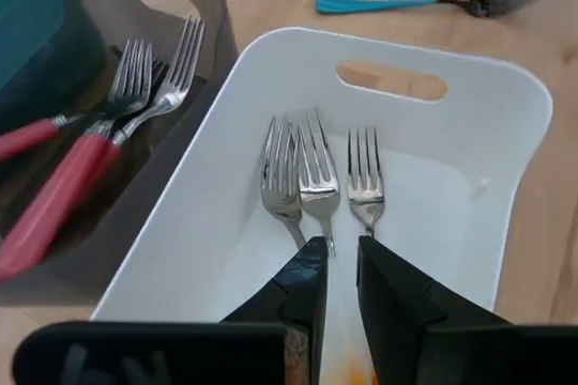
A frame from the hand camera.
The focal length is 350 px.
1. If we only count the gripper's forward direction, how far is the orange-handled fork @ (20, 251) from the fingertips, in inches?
About 2.2 in, forward only.
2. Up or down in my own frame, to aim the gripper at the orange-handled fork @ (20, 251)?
The gripper should go down.
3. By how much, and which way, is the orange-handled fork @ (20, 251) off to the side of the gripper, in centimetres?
Something like 15.3 cm left.
